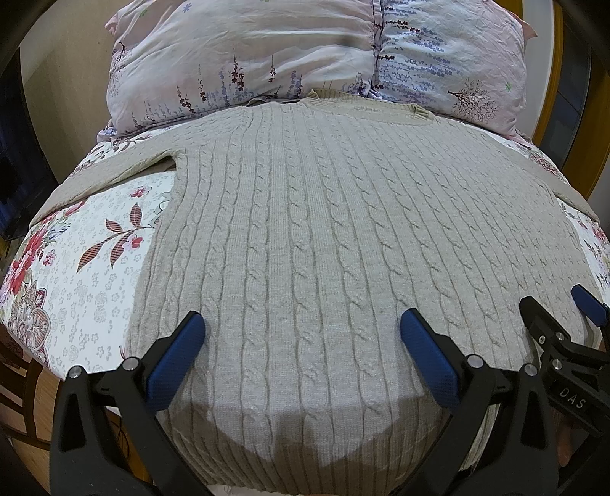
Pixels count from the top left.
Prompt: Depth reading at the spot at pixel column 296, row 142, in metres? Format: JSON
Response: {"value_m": 0.228}

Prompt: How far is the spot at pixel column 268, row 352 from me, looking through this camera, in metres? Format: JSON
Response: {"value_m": 0.099}

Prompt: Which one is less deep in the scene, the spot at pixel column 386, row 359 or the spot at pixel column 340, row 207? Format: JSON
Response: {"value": "spot at pixel column 386, row 359"}

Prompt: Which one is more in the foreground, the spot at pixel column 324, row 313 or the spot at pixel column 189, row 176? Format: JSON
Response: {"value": "spot at pixel column 324, row 313"}

